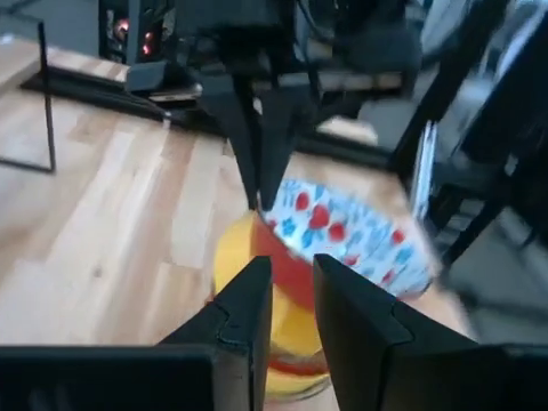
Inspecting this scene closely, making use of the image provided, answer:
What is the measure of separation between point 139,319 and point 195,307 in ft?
0.175

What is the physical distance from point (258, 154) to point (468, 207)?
2.036 ft

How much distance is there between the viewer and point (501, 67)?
3.139 metres

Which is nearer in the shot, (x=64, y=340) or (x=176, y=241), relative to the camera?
(x=64, y=340)

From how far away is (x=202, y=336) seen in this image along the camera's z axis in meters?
0.060

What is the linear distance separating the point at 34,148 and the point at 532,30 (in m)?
3.149

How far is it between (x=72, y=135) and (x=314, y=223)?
1.376 ft

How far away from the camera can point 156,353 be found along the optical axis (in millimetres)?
34

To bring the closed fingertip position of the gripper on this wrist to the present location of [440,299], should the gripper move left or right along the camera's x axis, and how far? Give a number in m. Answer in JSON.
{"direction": "right", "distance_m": 0.201}

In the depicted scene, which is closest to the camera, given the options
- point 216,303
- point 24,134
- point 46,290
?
point 216,303

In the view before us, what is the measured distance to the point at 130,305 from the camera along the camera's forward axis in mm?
341

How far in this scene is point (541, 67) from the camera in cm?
243.2

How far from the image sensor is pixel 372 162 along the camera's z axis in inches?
26.44

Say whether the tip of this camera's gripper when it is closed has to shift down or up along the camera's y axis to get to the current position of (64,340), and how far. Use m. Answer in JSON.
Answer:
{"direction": "down", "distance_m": 0.093}

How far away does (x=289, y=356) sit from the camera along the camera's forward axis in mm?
230

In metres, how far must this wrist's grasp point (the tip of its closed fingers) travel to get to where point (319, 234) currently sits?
0.156

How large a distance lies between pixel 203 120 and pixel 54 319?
0.391 meters

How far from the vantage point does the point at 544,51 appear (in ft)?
7.977

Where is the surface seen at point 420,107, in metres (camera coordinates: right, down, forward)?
(0.239, -0.160, 0.611)

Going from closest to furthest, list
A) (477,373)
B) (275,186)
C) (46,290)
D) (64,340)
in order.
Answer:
(477,373), (275,186), (64,340), (46,290)

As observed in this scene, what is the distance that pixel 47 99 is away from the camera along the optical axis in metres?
0.389

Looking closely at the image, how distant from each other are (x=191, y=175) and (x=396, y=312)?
0.476m

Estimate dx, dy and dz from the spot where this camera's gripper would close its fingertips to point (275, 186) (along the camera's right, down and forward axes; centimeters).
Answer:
(-0.6, -3.2, 13.2)

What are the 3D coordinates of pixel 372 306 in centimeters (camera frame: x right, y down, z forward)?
(1.9, 2.0, 7.3)

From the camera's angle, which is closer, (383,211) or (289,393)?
(289,393)

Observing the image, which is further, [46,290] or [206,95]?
[46,290]

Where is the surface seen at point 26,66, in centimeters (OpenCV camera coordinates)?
(-23.2, -13.0, 33.7)
